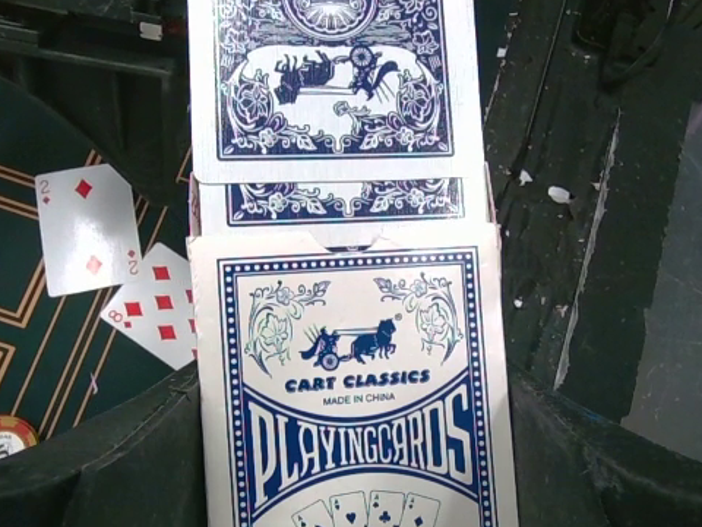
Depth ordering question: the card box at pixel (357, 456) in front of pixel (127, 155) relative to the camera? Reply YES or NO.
YES
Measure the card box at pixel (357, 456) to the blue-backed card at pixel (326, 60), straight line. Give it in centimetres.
The segment joining the card box at pixel (357, 456) and the blue-backed card at pixel (326, 60) has a length of 9 cm.
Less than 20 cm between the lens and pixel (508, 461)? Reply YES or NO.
YES
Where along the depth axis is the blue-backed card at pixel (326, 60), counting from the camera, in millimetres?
The camera sees the blue-backed card at pixel (326, 60) at a depth of 131 mm.
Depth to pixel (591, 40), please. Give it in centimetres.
The distance from the camera to pixel (591, 40) is 46 cm.
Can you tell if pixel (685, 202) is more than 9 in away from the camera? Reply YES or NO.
YES
